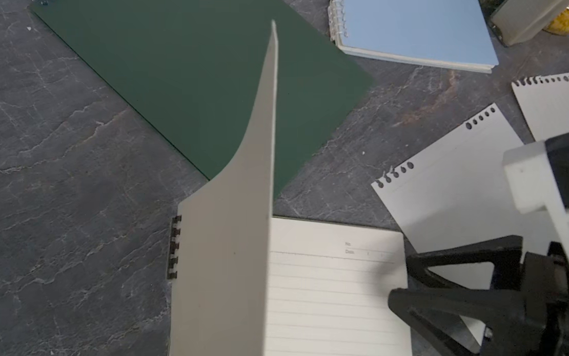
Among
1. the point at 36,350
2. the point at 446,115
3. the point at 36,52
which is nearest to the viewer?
the point at 36,350

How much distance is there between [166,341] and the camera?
228 mm

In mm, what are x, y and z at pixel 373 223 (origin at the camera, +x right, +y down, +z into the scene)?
(76, 37, 301)

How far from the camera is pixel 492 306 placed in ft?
0.67

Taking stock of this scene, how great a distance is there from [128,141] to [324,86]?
7.29 inches

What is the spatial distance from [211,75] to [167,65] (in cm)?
4.0

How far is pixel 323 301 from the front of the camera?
264 mm

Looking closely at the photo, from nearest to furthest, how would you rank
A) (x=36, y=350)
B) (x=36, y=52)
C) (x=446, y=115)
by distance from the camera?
(x=36, y=350) → (x=36, y=52) → (x=446, y=115)

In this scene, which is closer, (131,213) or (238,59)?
(131,213)

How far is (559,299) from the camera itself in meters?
0.20

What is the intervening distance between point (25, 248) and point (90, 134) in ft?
0.30

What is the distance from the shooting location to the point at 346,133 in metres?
0.33

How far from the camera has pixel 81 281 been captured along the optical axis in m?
0.23

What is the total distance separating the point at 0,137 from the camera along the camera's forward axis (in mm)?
248

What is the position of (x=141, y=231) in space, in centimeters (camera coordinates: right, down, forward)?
(-10.8, 3.8, 25.0)

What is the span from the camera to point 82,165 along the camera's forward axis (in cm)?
25.7

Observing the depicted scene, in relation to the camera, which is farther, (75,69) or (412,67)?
(412,67)

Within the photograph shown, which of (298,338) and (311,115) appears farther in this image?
(311,115)

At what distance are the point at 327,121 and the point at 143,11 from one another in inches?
7.74

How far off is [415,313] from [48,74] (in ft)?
1.10

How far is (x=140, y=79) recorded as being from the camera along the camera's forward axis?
0.958 ft

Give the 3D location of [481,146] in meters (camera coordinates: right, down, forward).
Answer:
(0.195, -0.028, 0.360)

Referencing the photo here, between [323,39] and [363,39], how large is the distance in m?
0.04
